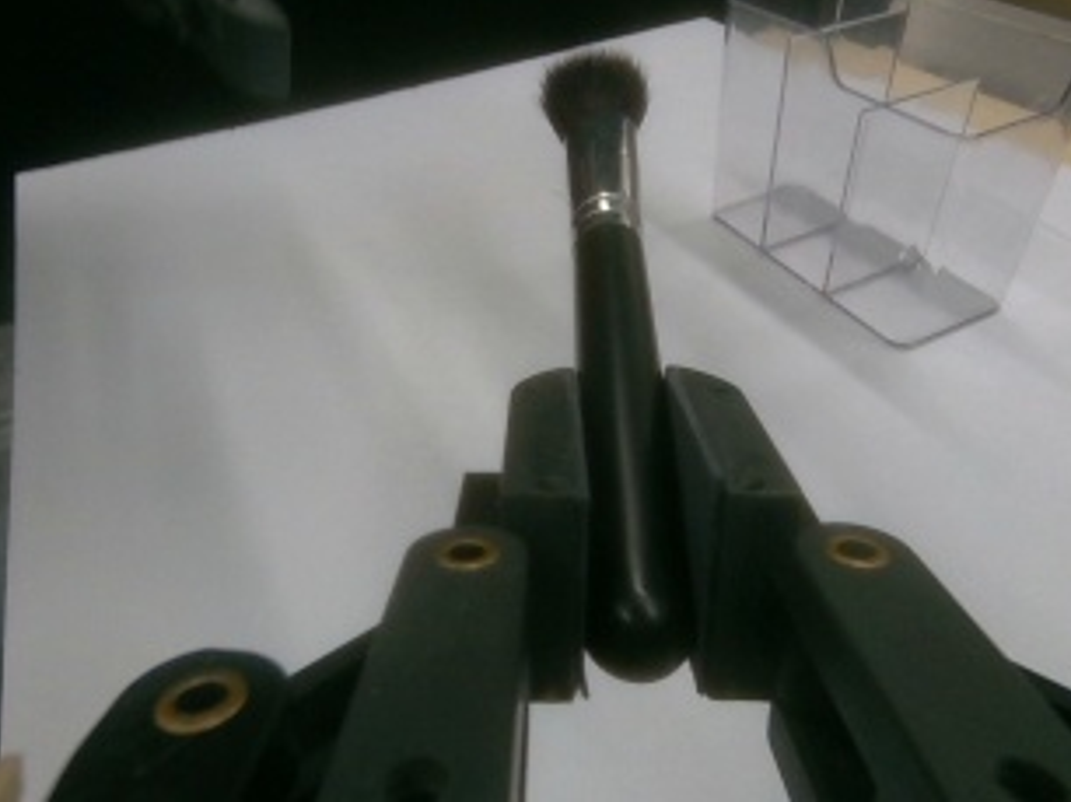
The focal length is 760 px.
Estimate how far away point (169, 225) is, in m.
0.397
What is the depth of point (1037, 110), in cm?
26.4
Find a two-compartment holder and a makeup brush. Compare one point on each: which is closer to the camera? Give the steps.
Two-compartment holder: at (866, 225), depth ≈ 28.4 cm
Makeup brush: at (638, 639), depth ≈ 7.2 cm
Depths: 7.2 < 28.4
Answer: makeup brush
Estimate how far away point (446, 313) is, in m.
0.329
